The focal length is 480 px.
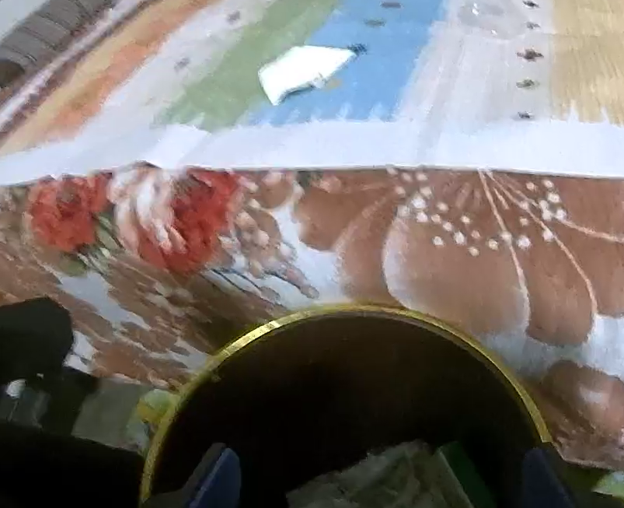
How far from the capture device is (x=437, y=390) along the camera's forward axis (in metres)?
0.334

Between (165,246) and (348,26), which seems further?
(348,26)

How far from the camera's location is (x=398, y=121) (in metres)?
0.304

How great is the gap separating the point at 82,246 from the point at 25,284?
7.10 inches

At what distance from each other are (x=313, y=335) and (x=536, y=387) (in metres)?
0.152

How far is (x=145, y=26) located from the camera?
2.120 ft

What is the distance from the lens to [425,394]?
1.147ft

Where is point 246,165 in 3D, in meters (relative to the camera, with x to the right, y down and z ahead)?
(-0.045, -0.061, 0.322)

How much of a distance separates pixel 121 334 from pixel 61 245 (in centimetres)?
17.2

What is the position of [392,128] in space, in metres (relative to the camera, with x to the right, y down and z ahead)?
(0.050, -0.082, 0.301)

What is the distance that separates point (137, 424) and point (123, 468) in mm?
261

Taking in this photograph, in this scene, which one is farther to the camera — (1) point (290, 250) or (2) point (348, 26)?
(2) point (348, 26)

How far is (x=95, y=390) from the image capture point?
98.2cm

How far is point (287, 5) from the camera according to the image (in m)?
0.519

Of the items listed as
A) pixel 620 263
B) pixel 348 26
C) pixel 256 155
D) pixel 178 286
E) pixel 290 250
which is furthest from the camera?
pixel 348 26

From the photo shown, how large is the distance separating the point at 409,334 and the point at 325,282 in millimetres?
61

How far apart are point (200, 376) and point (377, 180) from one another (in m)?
0.168

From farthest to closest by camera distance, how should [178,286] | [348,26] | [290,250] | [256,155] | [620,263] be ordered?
[348,26]
[178,286]
[256,155]
[290,250]
[620,263]

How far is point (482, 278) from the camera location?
0.817ft

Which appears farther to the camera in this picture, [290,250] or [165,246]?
[165,246]

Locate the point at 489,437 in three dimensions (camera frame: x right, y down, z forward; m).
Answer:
(0.126, 0.130, 0.307)

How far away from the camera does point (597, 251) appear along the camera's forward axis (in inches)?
8.63

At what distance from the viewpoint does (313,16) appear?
47.3 centimetres
